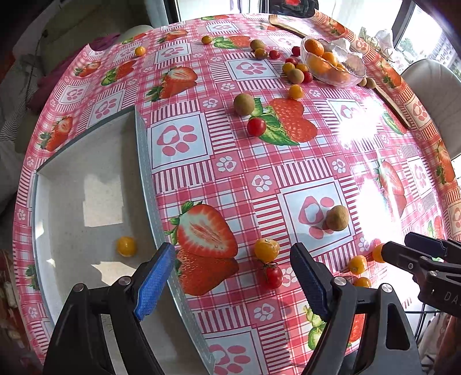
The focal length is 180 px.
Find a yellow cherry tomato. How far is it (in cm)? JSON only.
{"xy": [266, 247], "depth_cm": 13.8}
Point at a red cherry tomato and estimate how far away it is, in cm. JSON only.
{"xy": [256, 127], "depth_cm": 17.5}
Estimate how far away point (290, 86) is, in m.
0.198
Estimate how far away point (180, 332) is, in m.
0.127
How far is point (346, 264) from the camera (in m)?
0.147
